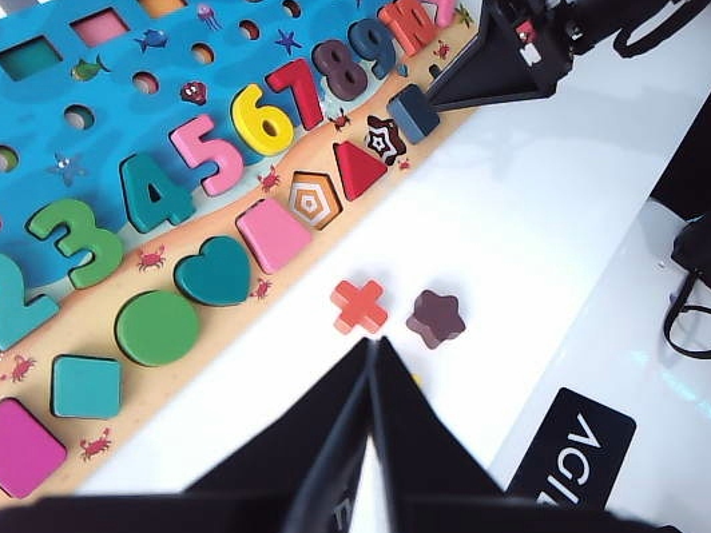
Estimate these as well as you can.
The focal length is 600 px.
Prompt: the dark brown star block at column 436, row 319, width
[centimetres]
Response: Approximately 3.7cm.

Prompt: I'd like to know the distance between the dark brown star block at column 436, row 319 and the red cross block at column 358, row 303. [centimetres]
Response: Approximately 5.5cm.

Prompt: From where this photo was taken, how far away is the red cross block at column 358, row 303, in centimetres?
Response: Approximately 38.8cm.

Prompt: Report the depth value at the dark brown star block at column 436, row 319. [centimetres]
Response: Approximately 40.7cm.

